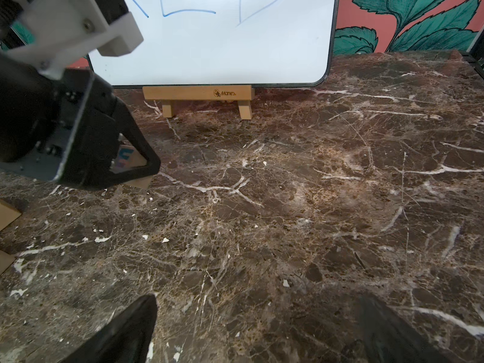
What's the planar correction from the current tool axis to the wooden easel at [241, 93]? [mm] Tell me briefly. About 25 mm left and 67 mm up.
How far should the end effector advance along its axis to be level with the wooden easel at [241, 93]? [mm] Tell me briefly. Something like 284 mm.
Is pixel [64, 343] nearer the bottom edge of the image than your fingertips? Yes.
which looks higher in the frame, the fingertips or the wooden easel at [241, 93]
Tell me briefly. In the frame, the wooden easel at [241, 93] appears higher than the fingertips.
